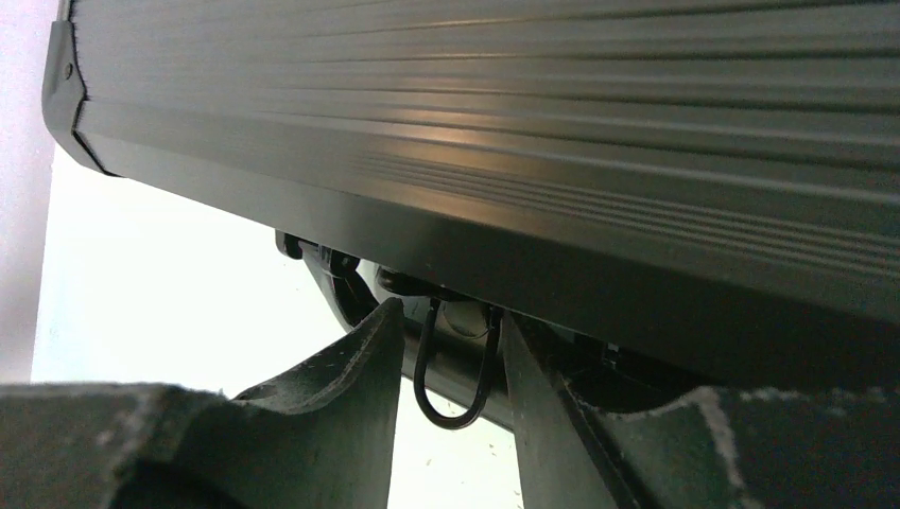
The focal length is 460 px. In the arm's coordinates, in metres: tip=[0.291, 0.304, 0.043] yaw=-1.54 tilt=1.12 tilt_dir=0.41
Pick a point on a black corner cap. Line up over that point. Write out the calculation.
Black corner cap: at (64, 92)
Where the gripper would land: (457, 308)
Error right in the image ≈ -0.109 m
Error up in the image ≈ 0.075 m
Image right, in the arm's axes = (cos(yaw), sin(yaw)) = (cos(-1.54), sin(-1.54)) = (0.031, -1.000)
Image up, in the arm's axes = (-sin(yaw), cos(yaw)) = (1.000, 0.031)
Move = error right × image right + error up × image up = -0.109 × (0.031, -1.000) + 0.075 × (1.000, 0.031) = (0.072, 0.111) m
Goal = tip + move = (0.291, 0.304) + (0.072, 0.111) = (0.363, 0.415) m
Distance to move = √(0.072² + 0.111²) = 0.132 m
Lined up before moving (within 0.02 m)? 0.132 ≥ 0.02, so no
